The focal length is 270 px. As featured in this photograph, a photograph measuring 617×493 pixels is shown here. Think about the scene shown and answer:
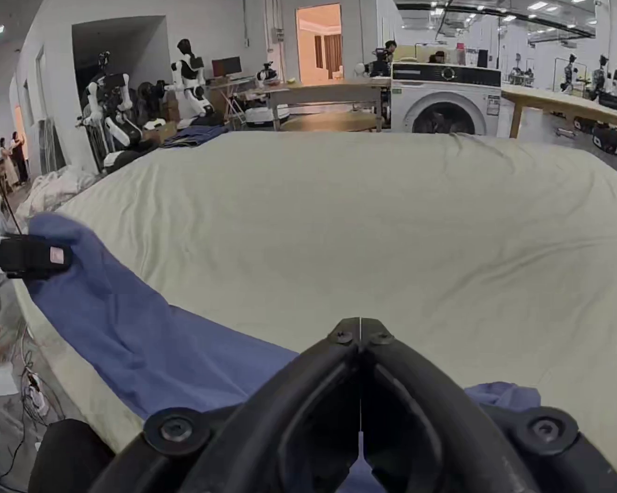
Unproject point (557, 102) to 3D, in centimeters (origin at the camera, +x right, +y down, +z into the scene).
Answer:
(120.8, -67.5, 76.2)

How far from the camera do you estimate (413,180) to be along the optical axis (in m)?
0.56

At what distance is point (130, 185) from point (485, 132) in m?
1.60

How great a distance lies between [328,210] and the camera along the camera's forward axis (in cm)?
50.2

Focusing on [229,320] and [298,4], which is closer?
[229,320]

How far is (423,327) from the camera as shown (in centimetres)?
27.6

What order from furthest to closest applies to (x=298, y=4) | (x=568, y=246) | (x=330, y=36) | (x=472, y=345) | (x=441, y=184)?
(x=330, y=36)
(x=298, y=4)
(x=441, y=184)
(x=568, y=246)
(x=472, y=345)

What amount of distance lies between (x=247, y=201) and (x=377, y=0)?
648.5cm

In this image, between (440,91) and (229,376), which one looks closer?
(229,376)

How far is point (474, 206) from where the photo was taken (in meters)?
0.44

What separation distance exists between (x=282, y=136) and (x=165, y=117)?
14.452 ft

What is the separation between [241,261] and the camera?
0.41 m

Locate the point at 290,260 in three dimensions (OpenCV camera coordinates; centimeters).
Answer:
(-2.7, 2.1, 40.4)

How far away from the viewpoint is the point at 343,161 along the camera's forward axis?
2.319ft

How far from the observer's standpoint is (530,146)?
0.67m

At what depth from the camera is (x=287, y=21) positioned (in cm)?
484.1

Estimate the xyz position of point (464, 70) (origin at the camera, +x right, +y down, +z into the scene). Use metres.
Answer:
(0.732, -0.841, 0.927)

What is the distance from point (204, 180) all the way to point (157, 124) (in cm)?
290.0

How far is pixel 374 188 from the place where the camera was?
54.7 centimetres

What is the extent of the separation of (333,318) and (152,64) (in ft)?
19.43

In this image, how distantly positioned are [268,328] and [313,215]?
0.25m

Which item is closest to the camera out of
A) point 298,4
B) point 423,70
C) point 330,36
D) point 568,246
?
point 568,246
